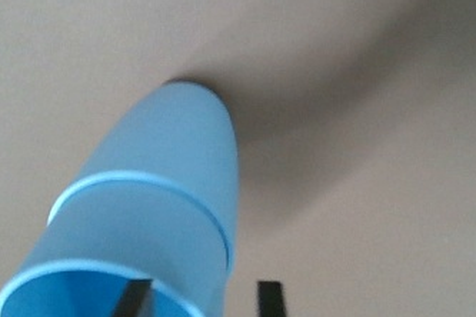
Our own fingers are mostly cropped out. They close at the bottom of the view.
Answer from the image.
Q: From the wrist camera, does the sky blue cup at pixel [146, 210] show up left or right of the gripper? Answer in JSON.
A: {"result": "left"}
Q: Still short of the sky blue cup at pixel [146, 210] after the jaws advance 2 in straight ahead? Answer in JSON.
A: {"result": false}
